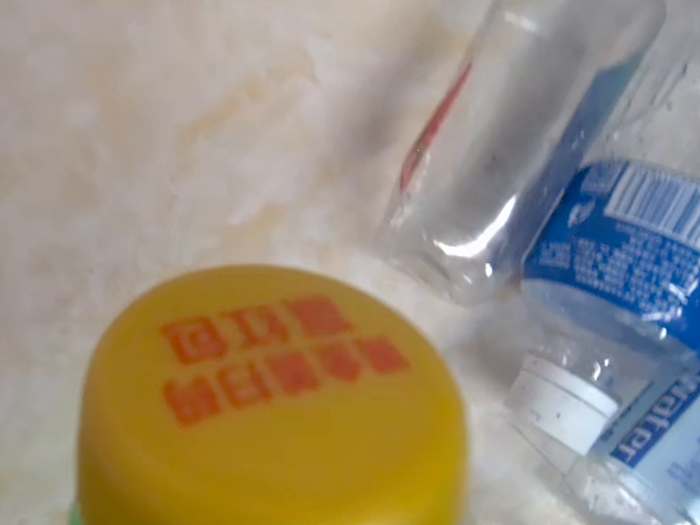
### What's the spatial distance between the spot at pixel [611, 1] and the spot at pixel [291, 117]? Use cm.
12.5 cm

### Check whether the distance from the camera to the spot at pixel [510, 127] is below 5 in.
No

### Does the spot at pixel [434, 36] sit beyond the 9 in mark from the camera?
Yes

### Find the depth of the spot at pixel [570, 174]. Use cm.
23.6 cm

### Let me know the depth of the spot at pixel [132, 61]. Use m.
0.273 m

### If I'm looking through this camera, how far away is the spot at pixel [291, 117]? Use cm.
27.5 cm

